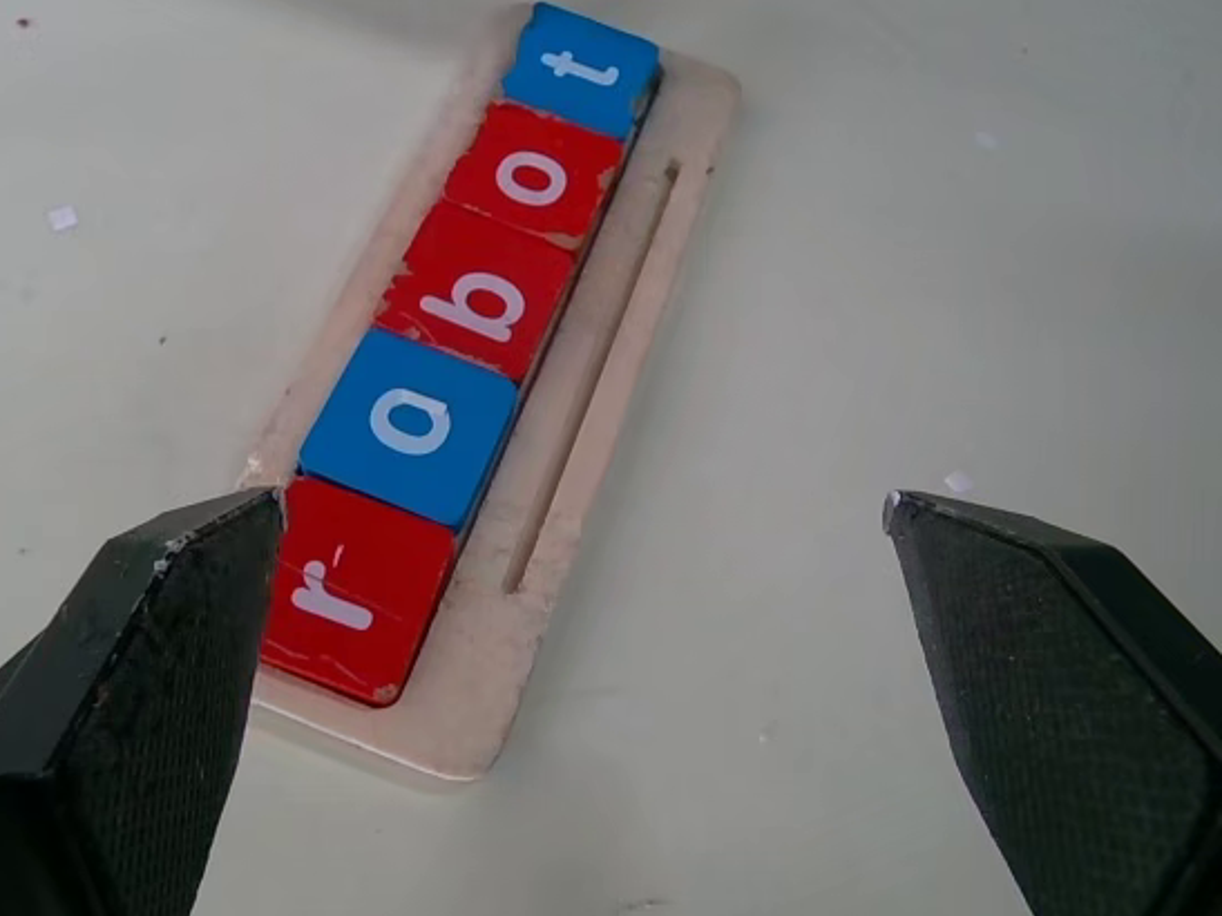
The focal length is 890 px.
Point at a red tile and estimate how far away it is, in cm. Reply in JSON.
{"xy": [365, 566], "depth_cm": 14.8}
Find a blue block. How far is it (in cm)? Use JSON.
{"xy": [414, 421], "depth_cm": 15.9}
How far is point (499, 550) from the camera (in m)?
0.155
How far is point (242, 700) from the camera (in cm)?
9.0
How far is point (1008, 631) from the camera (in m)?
0.079
